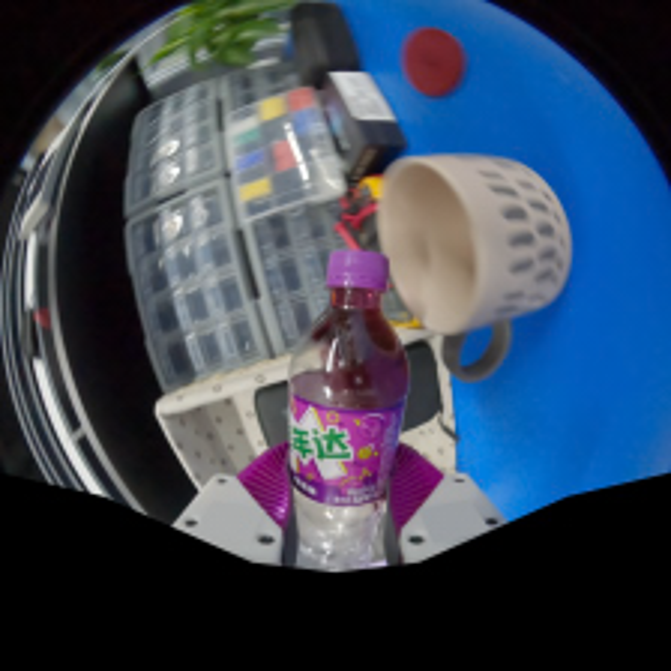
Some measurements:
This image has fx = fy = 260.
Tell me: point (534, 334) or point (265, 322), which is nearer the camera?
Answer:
Point (534, 334) is nearer the lens.
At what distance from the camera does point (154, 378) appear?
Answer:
Maybe 40.7 centimeters.
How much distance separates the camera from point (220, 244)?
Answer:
Depth: 31.5 centimeters.
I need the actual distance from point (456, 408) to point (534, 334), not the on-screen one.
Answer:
17.4 centimeters or so.
